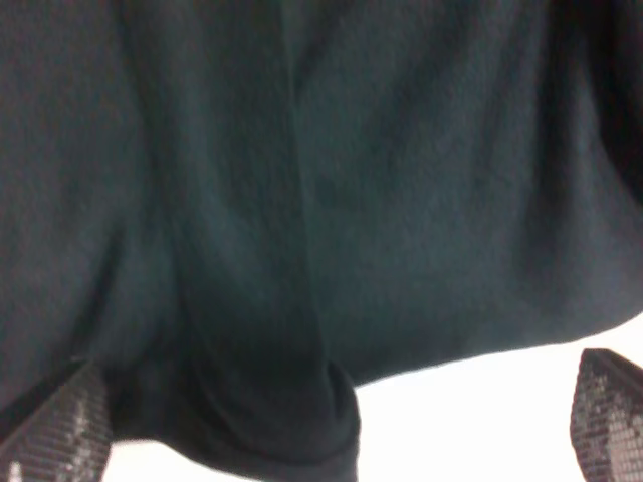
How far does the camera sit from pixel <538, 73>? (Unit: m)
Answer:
0.157m
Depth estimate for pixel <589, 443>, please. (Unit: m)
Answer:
0.125m
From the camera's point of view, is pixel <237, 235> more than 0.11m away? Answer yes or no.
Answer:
Yes
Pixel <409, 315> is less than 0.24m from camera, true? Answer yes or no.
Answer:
Yes
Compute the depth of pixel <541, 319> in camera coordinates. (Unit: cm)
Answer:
18.5cm
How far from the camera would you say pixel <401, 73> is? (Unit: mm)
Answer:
149mm
